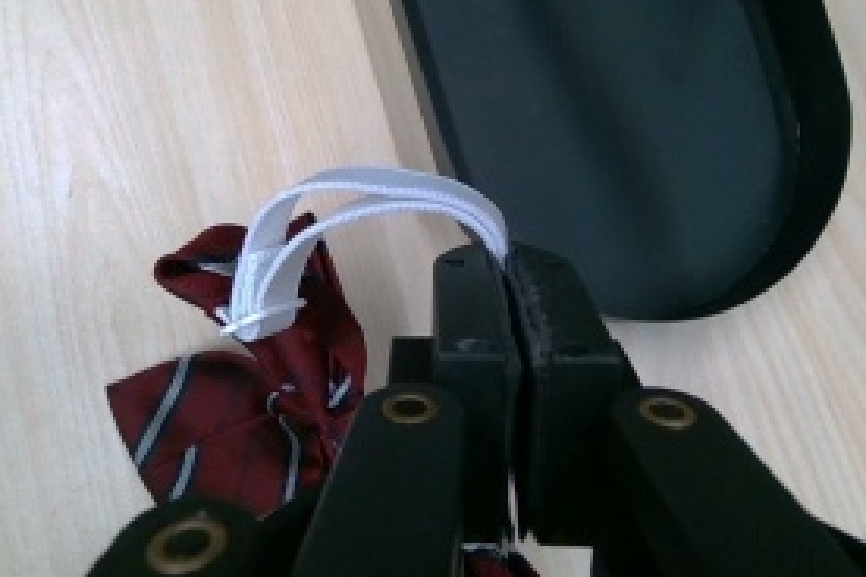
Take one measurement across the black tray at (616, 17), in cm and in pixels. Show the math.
Real span ≈ 15.3 cm
Opposite edges: (434, 122), (824, 14)
Apparent span = √((824 − 434)² + (122 − 14)²) = 405 px
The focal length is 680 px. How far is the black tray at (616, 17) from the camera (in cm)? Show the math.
Depth = focal length × real span / apparent span = 680 × 15.3 / 405 = 25.7 cm
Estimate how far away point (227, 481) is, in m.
0.231
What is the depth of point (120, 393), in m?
0.233
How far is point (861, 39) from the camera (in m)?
0.291
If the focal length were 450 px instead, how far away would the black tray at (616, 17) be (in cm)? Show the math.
Depth = focal length × real span / apparent span = 450 × 15.3 / 405 = 17.0 cm
